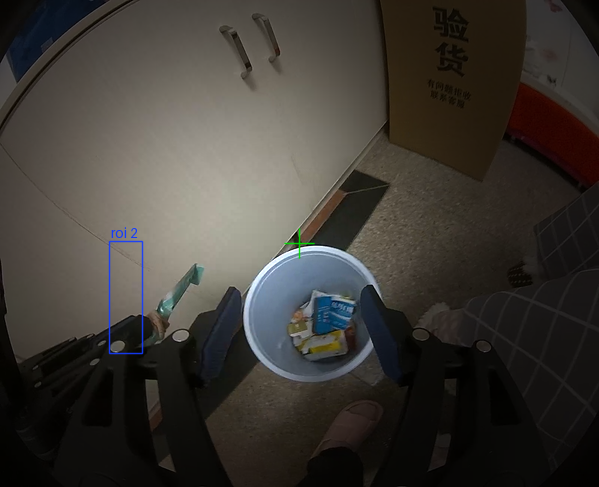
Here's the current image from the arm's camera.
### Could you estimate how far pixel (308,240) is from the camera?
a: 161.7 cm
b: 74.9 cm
b

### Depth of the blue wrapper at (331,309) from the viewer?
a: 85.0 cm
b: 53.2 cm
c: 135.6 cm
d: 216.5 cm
b

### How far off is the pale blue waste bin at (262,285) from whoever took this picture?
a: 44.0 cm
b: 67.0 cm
a

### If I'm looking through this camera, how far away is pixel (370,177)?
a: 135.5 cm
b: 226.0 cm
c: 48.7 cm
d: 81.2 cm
d

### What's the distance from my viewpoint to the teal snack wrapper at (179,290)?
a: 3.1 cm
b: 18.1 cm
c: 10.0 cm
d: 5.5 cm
b

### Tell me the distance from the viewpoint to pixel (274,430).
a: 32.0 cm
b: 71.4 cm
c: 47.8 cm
c

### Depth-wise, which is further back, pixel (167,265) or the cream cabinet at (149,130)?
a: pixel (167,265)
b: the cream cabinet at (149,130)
a

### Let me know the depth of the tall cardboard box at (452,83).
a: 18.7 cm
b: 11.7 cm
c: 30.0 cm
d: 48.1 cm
d

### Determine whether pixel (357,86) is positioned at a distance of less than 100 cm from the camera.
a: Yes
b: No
a

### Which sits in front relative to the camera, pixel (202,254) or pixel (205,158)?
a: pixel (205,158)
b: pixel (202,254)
a

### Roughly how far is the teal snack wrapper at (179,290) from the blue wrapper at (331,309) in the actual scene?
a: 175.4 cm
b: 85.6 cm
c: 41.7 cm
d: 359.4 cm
c

